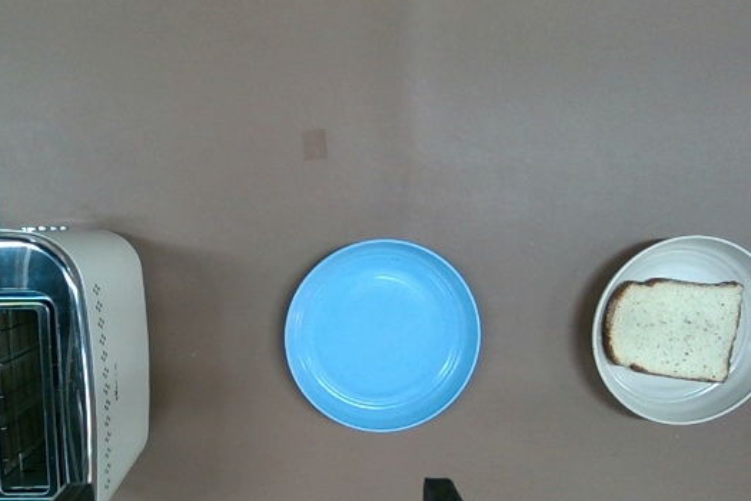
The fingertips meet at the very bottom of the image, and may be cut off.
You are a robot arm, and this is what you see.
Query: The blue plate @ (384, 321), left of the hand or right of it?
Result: Right
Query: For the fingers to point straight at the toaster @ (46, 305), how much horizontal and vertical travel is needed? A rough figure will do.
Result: 0.17 m to the left, 0.03 m up
